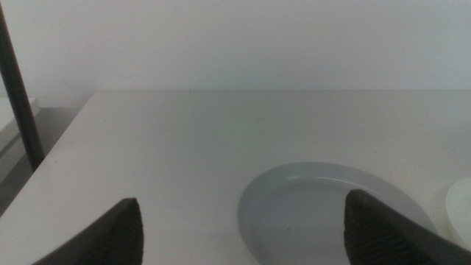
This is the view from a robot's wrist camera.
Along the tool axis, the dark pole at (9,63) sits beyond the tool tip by 0.26 metres.
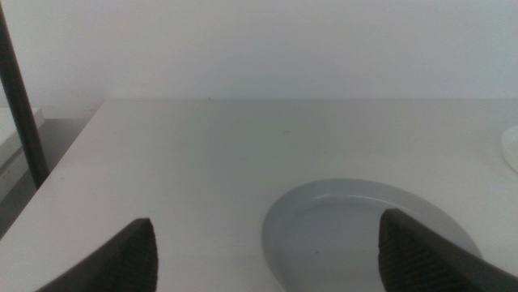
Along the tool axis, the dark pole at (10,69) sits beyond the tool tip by 0.27 metres.
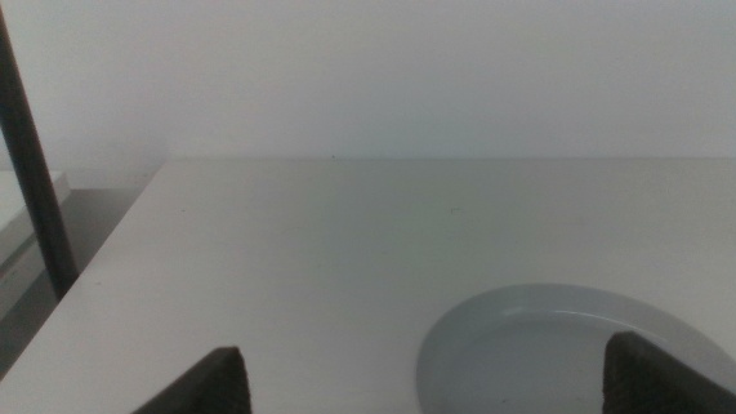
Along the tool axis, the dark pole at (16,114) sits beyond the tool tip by 0.26 metres.
